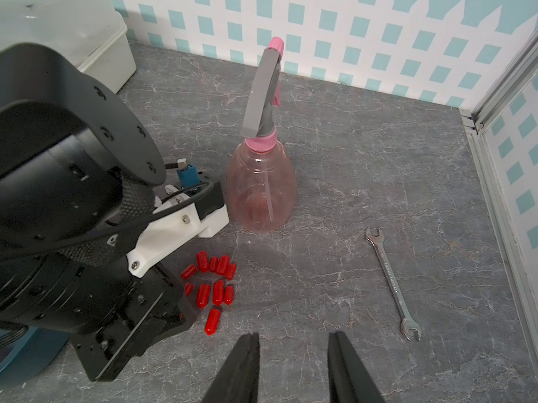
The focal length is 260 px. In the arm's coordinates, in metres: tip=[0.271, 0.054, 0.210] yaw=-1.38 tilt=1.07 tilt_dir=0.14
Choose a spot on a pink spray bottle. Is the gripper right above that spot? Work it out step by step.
Pink spray bottle: at (261, 182)
Where the gripper would land: (273, 381)
Offset right in the picture: about -0.025 m
Offset up in the picture: about 0.165 m
Picture right, in the arm's axes = (cos(yaw), sin(yaw)) = (cos(-1.38), sin(-1.38)) = (0.190, -0.982)
Picture up, in the arm's axes = (-sin(yaw), cos(yaw)) = (0.982, 0.190)
Move = offset right * picture right + offset up * picture up = -0.025 * (0.190, -0.982) + 0.165 * (0.982, 0.190) = (0.157, 0.056) m
New position = tip + move = (0.271, 0.054) + (0.157, 0.056) = (0.428, 0.110) m
Length of the move = sqrt(0.157^2 + 0.056^2) = 0.167 m
Lined up (within 0.02 m)? 0.167 >= 0.02, so no
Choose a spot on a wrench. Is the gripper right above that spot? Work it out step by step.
Wrench: at (409, 326)
Where the gripper would land: (273, 381)
Offset right in the picture: about 0.154 m
Offset up in the picture: about 0.053 m
Picture right, in the arm's axes = (cos(yaw), sin(yaw)) = (cos(-1.38), sin(-1.38)) = (0.190, -0.982)
Picture up, in the arm's axes = (-sin(yaw), cos(yaw)) = (0.982, 0.190)
Move = offset right * picture right + offset up * picture up = 0.154 * (0.190, -0.982) + 0.053 * (0.982, 0.190) = (0.081, -0.141) m
New position = tip + move = (0.271, 0.054) + (0.081, -0.141) = (0.352, -0.087) m
Length of the move = sqrt(0.081^2 + (-0.141)^2) = 0.163 m
Lined up (within 0.02 m)? 0.163 >= 0.02, so no
